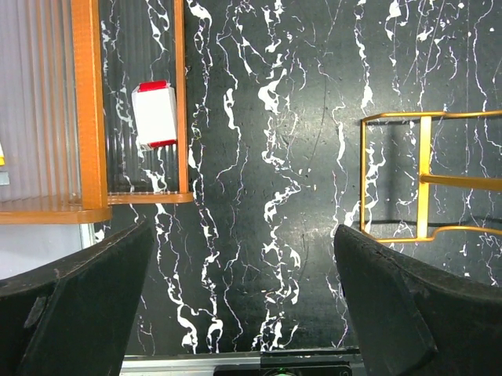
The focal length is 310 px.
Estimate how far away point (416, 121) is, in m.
0.39
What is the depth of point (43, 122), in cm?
27.7
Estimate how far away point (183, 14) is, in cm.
37.6
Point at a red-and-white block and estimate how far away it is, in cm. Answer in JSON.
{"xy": [154, 98], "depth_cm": 38.3}
